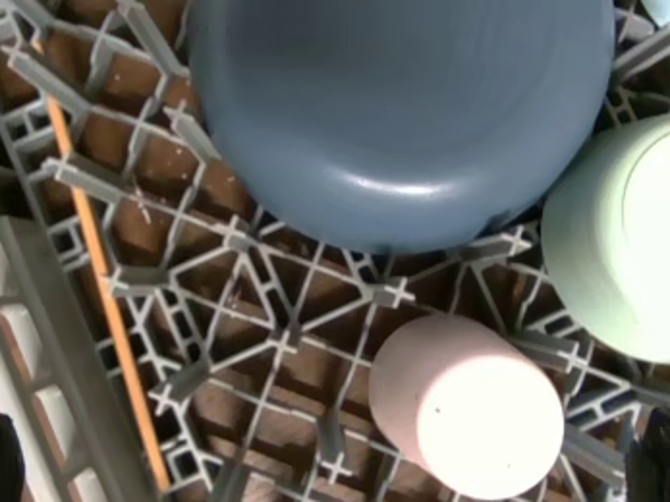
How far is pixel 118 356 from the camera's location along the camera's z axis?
319mm

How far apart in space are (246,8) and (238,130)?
0.163 ft

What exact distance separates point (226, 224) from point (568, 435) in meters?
0.205

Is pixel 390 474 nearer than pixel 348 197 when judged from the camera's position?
No

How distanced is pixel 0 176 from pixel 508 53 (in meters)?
0.253

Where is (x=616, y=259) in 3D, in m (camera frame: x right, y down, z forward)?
(0.116, 0.004, 0.262)

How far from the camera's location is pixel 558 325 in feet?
1.120

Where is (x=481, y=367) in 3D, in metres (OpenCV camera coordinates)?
(0.056, 0.045, 0.243)

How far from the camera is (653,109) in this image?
13.53 inches

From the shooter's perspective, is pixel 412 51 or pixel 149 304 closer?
pixel 412 51

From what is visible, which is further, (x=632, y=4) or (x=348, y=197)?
(x=632, y=4)

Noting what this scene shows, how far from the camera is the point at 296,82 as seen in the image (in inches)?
9.89

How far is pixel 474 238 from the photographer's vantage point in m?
0.285

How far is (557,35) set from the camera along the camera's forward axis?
0.254 m

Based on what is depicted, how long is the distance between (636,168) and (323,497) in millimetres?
224

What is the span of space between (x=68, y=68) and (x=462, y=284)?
0.248m

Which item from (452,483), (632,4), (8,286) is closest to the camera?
(452,483)

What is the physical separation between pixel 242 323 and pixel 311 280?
0.044 meters

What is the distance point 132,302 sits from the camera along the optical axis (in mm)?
328

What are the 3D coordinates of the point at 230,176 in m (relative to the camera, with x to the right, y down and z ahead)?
(-0.058, -0.041, 0.345)

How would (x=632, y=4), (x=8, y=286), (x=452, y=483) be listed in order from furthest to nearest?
(x=632, y=4)
(x=8, y=286)
(x=452, y=483)

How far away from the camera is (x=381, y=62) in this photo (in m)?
0.250

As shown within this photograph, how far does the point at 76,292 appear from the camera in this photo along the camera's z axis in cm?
33.2
